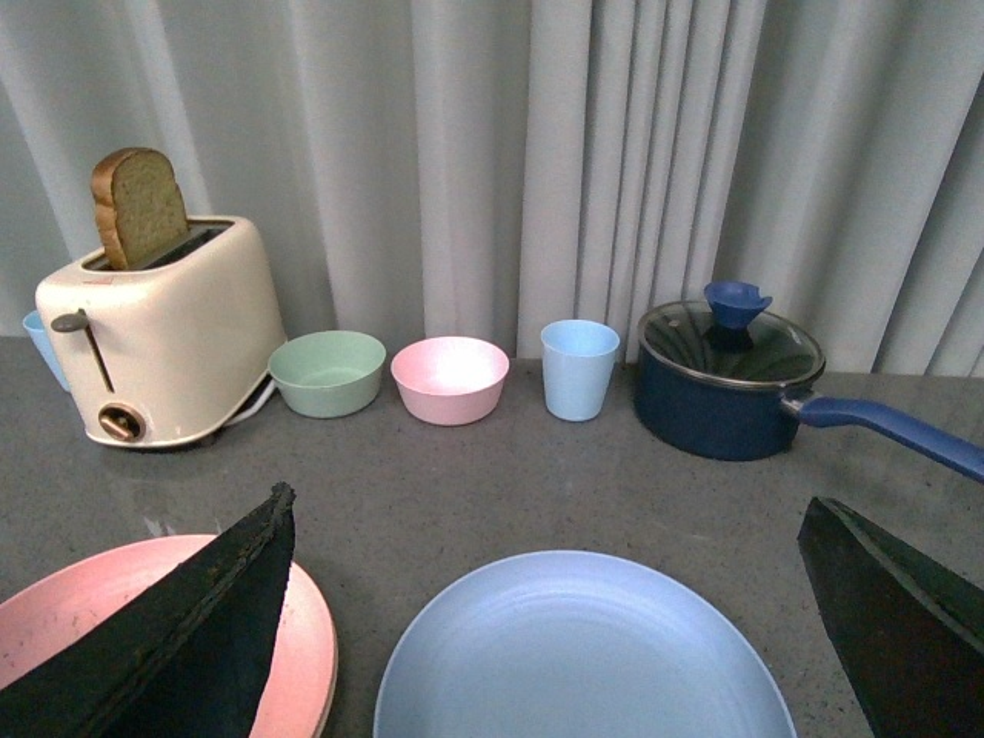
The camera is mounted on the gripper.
> Advance the TCP 7 cm along its approach direction: would it remain short of the light blue plate seen at (548, 644)? (Y/N)
Y.
> Advance the TCP 7.8 cm along its approach direction: would it remain short of the pink plate seen at (59, 608)? (Y/N)
Y.
> how do i move the hand so it points straight at the pink plate seen at (59, 608), left/right and up/down
In centimetres, please.
Left by 28.4 cm, down by 25.1 cm.
> Could you tell me the side and height adjustment to line the gripper up with the light blue plate seen at (548, 644)? In centimetres, please.
Right by 2.7 cm, down by 27.0 cm.
